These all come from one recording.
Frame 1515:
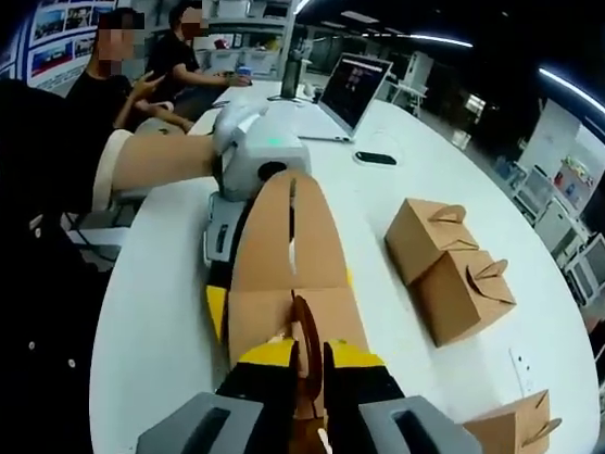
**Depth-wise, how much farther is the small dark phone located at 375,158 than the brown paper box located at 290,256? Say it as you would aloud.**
thirty-seven centimetres

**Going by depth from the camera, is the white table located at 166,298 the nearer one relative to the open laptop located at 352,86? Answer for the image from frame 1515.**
yes

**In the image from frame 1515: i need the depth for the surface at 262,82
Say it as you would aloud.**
one hundred twenty-three centimetres

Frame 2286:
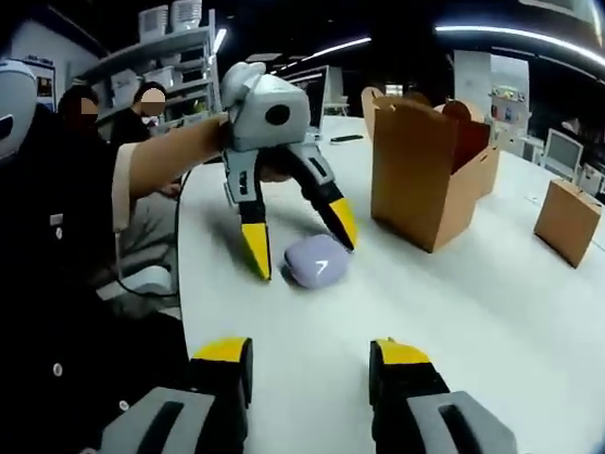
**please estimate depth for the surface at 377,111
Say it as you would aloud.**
twenty centimetres

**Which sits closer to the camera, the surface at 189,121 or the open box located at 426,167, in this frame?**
the open box located at 426,167

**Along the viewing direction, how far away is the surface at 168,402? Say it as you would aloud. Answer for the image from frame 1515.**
fourteen centimetres

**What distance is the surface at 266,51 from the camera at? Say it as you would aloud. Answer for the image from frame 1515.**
one hundred sixty-three centimetres

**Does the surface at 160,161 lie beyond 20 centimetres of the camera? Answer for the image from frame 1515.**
yes

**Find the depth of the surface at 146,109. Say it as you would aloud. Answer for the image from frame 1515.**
seventy-seven centimetres

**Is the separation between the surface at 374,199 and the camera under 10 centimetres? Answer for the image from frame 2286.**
no

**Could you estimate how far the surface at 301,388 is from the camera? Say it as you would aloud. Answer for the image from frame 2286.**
eleven centimetres

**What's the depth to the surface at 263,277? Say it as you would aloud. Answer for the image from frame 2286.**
twenty centimetres

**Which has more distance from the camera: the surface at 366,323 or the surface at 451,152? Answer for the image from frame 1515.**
the surface at 451,152

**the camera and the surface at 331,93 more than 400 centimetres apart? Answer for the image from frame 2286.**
yes

